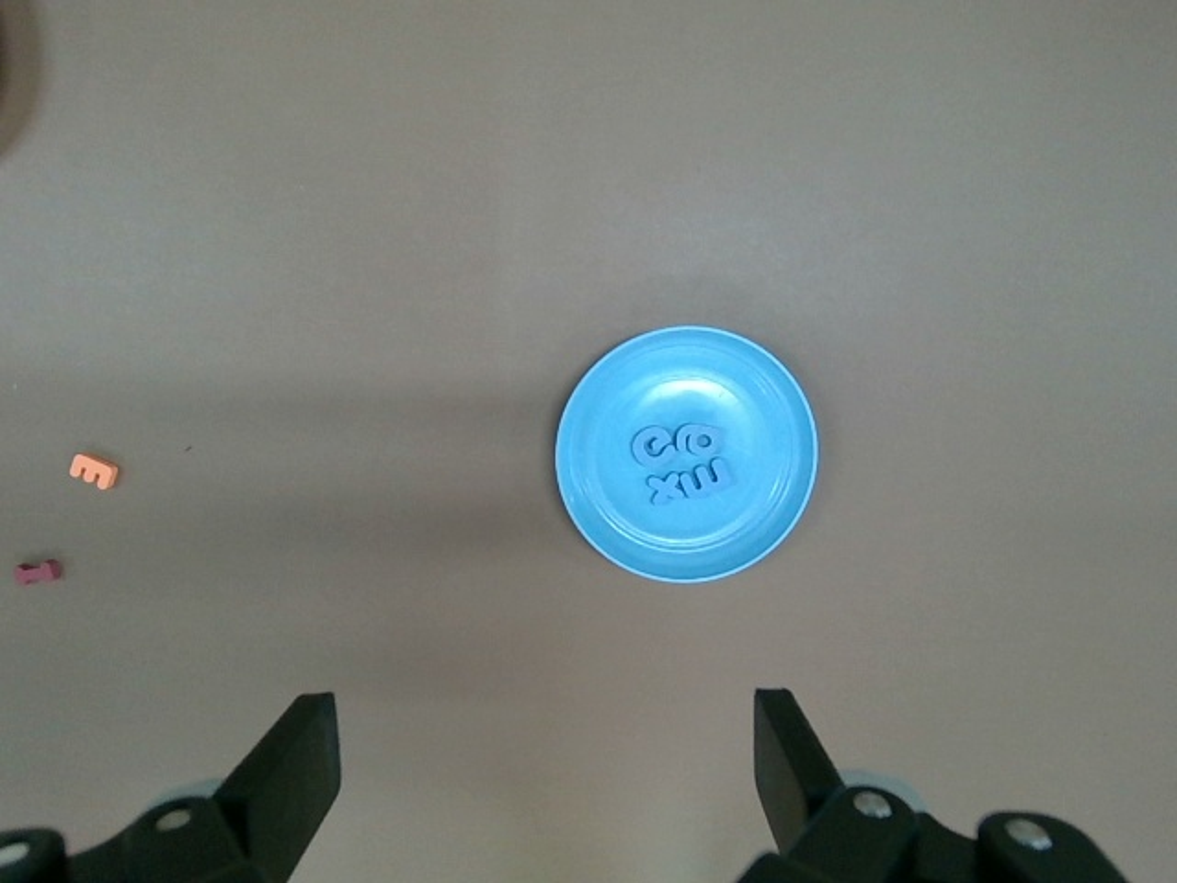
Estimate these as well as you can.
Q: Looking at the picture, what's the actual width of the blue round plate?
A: Roughly 7.8 inches.
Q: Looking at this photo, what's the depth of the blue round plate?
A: Roughly 21.7 inches.
